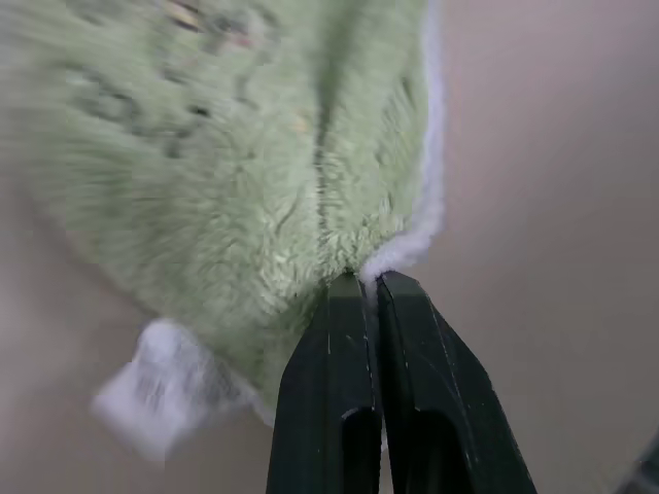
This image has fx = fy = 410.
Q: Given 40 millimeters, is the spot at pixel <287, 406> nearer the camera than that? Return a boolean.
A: False
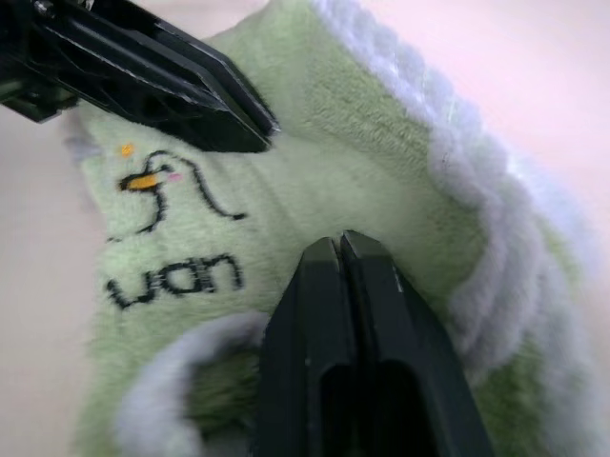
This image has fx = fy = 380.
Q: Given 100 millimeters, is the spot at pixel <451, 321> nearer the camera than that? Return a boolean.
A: True
